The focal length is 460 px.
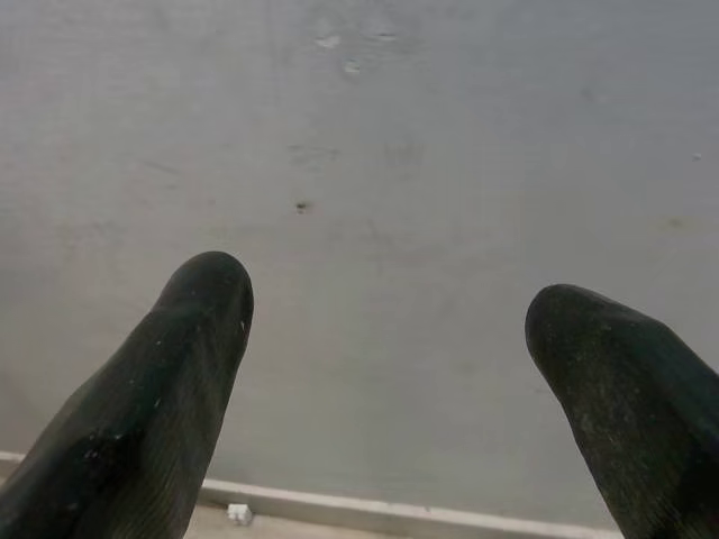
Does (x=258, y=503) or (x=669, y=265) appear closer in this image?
(x=669, y=265)

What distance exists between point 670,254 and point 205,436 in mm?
461

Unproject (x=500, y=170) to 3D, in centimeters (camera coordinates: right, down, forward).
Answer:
(11.9, -8.6, 39.2)

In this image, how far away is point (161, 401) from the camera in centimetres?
6.0

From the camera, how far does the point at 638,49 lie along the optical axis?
326mm

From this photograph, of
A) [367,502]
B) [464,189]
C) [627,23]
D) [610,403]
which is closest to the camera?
[610,403]

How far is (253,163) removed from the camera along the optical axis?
0.42m

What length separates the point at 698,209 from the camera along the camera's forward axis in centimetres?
38.8

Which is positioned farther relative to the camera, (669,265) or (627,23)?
(669,265)

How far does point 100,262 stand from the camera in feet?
1.74

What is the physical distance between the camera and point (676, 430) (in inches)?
2.41

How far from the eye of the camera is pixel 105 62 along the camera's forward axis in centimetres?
38.2

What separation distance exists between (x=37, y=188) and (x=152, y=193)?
13.2 centimetres

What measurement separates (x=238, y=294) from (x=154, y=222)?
43.5 centimetres

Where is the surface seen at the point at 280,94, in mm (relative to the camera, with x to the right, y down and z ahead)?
(-69, -146, 378)

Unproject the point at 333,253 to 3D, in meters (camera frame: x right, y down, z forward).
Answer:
(-0.031, -0.017, 0.467)

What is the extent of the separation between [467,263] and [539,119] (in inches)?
5.90

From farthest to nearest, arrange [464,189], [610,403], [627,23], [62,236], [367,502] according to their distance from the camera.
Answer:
[367,502]
[62,236]
[464,189]
[627,23]
[610,403]

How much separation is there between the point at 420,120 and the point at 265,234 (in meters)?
0.19

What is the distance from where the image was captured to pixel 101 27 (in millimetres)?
366

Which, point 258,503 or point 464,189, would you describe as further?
point 258,503

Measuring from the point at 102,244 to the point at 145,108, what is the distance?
18.7cm

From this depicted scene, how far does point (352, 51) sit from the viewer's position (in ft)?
1.15
